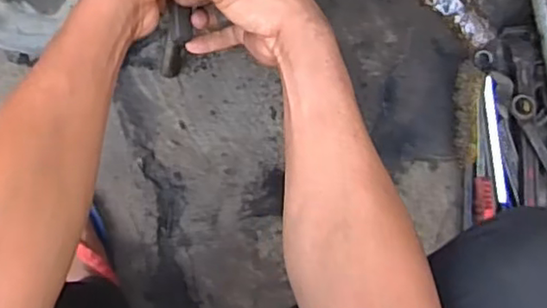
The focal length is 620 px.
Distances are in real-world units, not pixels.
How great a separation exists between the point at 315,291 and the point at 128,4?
0.768 ft

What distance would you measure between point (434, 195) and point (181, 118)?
358 mm

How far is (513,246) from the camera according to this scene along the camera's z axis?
406mm

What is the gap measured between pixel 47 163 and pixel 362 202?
0.642 feet

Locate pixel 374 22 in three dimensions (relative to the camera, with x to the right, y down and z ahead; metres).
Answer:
(0.143, -0.186, 0.868)

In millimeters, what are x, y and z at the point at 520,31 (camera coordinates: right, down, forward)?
(340, -169, 843)

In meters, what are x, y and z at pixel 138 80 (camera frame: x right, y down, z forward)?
(-0.184, -0.102, 0.848)

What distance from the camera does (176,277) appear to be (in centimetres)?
82.2

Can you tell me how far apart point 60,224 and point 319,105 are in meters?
0.19

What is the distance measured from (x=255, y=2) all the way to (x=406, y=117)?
1.481 ft

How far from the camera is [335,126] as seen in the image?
426 mm

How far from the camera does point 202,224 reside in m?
0.83

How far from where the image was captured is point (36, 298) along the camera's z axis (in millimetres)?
333

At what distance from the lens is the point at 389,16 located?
86.1 cm

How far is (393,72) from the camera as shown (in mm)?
857

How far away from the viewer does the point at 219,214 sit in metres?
0.83

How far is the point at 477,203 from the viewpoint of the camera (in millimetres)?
799
